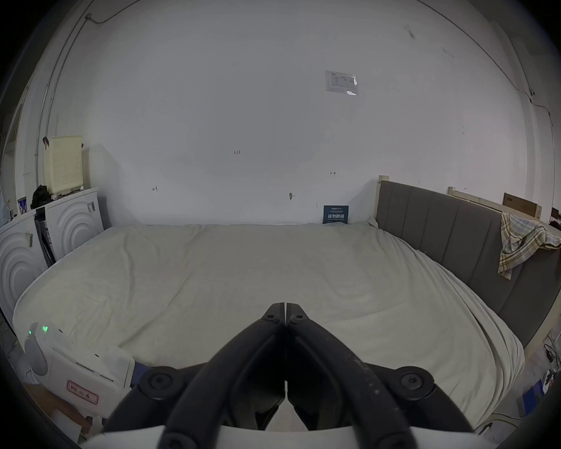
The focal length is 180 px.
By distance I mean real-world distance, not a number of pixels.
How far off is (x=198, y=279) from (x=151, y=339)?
269 mm

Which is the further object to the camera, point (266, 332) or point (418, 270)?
point (418, 270)

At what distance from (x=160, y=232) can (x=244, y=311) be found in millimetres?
841

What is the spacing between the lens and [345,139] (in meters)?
1.041

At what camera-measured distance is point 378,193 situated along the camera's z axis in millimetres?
1065

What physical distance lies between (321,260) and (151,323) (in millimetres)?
613

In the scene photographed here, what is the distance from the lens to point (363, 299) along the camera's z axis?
0.457 meters

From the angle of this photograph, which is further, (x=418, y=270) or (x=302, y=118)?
(x=302, y=118)

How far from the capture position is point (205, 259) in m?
0.689

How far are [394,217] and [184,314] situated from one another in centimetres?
103.5

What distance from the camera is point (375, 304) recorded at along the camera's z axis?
1.407ft

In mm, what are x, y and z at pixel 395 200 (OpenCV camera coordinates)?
(633, -137, 866)

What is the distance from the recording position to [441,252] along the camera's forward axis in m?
0.508

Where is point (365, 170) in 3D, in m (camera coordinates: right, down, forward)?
(0.566, -0.366, 1.101)

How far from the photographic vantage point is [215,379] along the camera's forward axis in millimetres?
43

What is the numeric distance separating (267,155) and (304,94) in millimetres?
468

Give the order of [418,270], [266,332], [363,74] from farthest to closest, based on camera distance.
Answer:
[363,74] > [418,270] > [266,332]

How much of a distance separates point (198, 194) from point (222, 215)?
0.220m

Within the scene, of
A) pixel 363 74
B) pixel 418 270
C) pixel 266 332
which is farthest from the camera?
pixel 363 74

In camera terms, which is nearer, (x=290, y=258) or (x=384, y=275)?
(x=384, y=275)

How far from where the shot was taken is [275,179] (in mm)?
1114

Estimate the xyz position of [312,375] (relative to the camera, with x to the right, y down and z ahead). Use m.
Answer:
(0.013, 0.065, 0.060)

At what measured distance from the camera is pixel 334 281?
1.812ft
